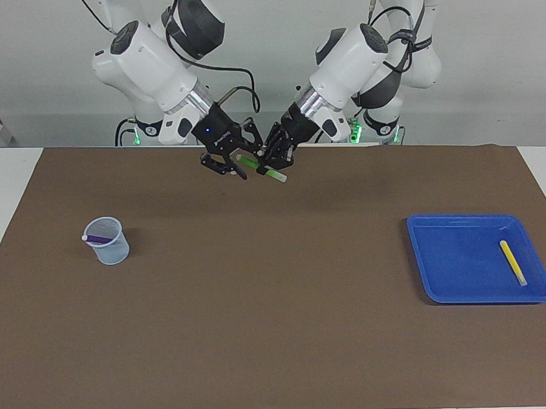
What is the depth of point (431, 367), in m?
0.841
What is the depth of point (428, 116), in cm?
197.3
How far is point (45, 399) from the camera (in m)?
0.791
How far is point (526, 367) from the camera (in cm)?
84.5
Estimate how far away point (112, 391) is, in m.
0.804
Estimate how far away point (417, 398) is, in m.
0.801
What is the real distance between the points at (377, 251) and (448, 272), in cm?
18.3
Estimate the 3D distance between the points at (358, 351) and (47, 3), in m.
1.661
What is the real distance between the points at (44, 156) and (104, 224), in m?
0.433
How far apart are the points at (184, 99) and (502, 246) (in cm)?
92.2
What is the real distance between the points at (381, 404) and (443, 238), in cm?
48.7
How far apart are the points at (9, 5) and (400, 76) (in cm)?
153.6
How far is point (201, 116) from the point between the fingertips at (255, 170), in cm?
18.9
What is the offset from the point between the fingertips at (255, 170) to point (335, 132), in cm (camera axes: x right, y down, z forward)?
15.6, -5.7, -11.5
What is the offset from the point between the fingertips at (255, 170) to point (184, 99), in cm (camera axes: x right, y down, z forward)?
-11.4, -10.2, -17.0
